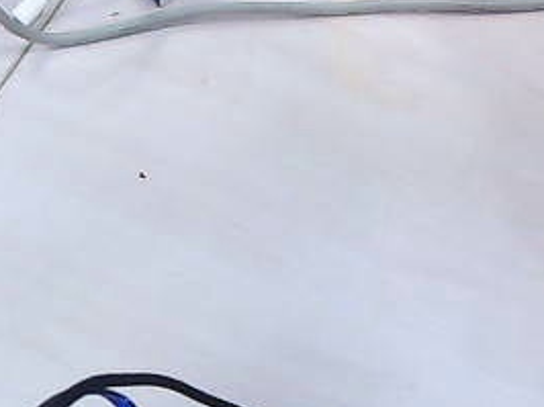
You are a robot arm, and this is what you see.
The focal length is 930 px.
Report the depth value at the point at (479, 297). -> 48.2 centimetres
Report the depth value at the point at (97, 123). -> 51.2 centimetres
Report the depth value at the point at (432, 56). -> 56.5 centimetres
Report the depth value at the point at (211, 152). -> 51.1 centimetres
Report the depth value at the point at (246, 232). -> 48.6 centimetres
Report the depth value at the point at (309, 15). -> 57.2 centimetres
